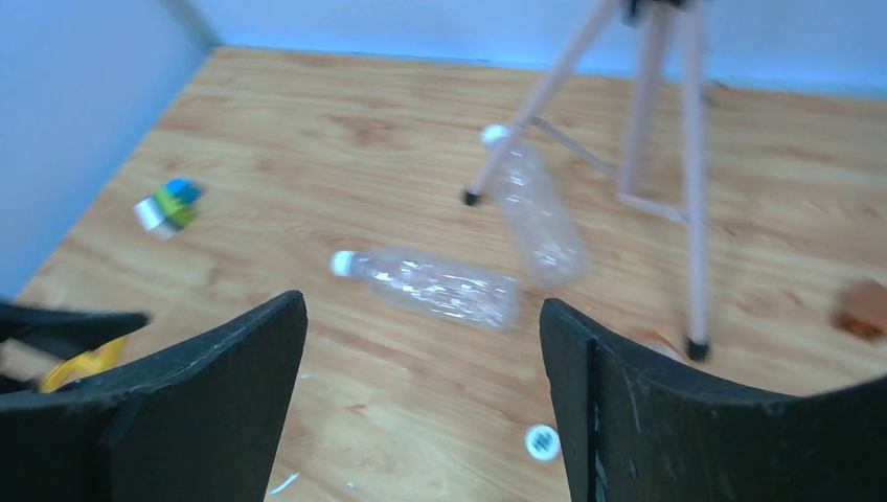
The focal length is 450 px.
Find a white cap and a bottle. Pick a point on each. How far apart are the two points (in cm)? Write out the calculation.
White cap: at (543, 439), depth ≈ 39.6 cm
Bottle: at (432, 284), depth ≈ 44.7 cm
Difference across the image ≈ 16.6 cm
Depth difference = 44.7 − 39.6 = 5.1 cm
Distance = √(difference across the image² + depth difference²) = √(16.6² + 5.1²) = 17.4 cm
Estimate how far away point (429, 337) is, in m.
0.480
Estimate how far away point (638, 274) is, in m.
0.457
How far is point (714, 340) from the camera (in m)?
0.411
